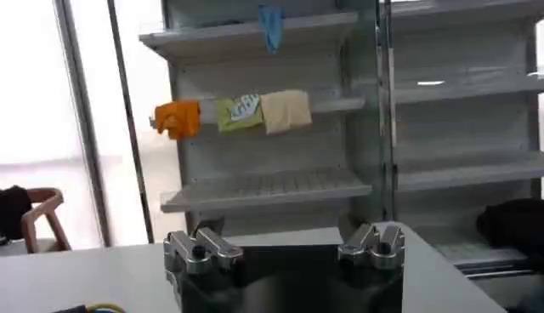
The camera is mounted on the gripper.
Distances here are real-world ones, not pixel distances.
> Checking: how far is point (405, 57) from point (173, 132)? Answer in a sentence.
As the crow flies, point (405, 57) to point (173, 132) is 1.27 m.
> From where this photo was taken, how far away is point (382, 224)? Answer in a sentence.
The distance from the camera to point (382, 224) is 0.64 m.
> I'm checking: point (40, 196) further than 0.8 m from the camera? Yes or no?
yes
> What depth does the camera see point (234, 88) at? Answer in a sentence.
The estimated depth of point (234, 88) from the camera is 1.52 m.
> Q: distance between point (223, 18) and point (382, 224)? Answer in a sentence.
The distance from point (223, 18) to point (382, 224) is 1.34 m.
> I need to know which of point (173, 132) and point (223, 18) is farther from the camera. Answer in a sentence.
From the camera's viewpoint, the farther of point (173, 132) and point (223, 18) is point (223, 18).
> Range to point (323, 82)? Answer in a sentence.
The range from the camera to point (323, 82) is 1.51 m.
